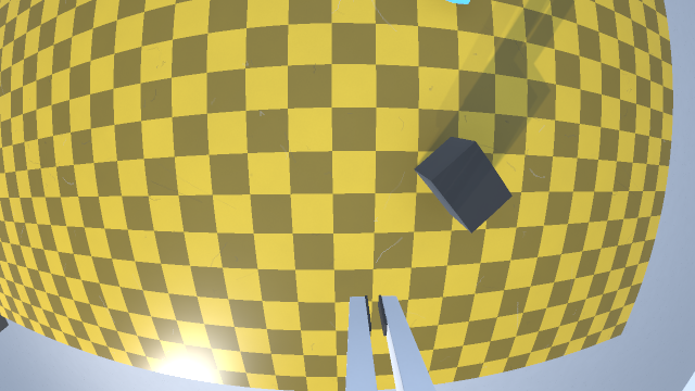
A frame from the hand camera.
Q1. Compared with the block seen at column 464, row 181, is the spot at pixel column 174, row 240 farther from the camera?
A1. Yes.

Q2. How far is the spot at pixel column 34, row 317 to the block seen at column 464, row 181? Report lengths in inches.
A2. 15.6

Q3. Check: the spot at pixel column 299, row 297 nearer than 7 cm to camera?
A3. No.

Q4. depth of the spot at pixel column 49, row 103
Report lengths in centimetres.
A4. 13.7

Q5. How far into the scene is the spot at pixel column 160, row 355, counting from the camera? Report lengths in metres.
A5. 0.186

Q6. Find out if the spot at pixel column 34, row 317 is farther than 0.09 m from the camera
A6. Yes.

